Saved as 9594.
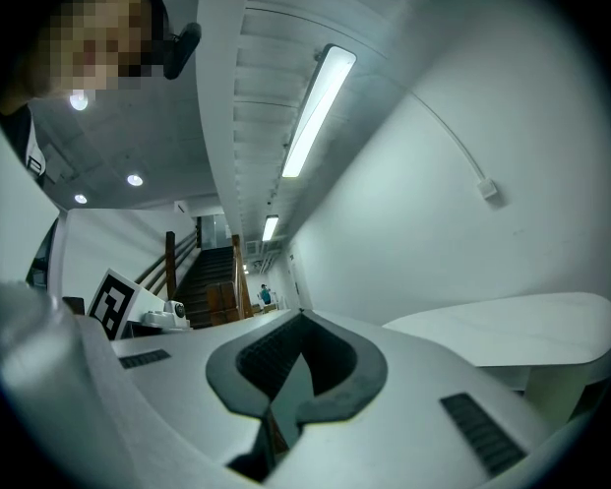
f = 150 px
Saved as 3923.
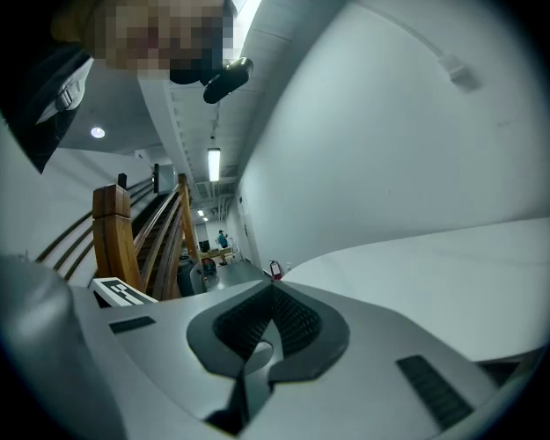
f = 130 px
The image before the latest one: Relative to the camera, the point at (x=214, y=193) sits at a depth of 5.05 m.
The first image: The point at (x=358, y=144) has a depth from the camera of 1.20 m.
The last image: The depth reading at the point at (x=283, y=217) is 1.49 m.
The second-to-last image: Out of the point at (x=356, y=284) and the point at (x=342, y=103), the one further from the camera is the point at (x=356, y=284).
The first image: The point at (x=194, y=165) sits 3.60 m from the camera.
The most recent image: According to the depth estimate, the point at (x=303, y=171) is 1.03 m from the camera.
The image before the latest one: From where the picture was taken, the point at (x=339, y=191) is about 1.60 m away.
